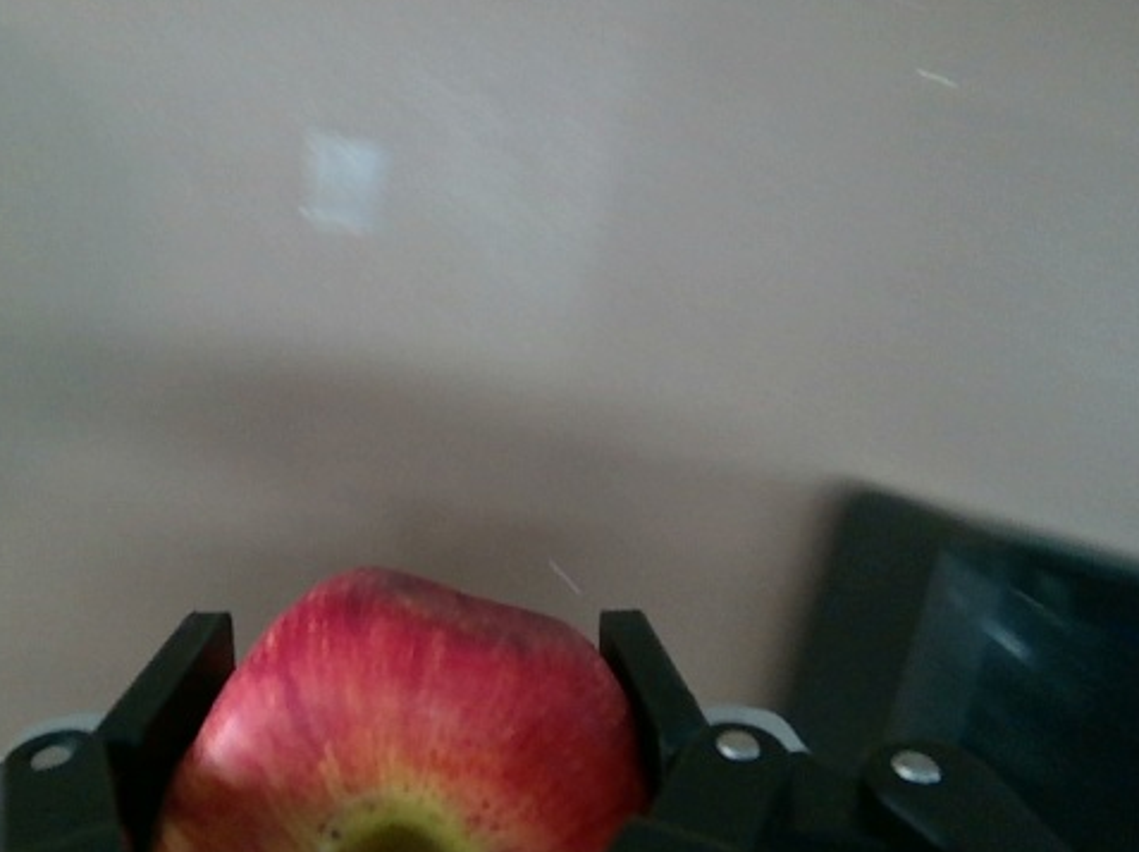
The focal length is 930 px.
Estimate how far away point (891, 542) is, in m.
0.330
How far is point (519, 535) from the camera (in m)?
0.324
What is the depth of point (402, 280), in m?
0.317
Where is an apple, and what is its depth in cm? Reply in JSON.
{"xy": [399, 731], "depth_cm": 11.6}
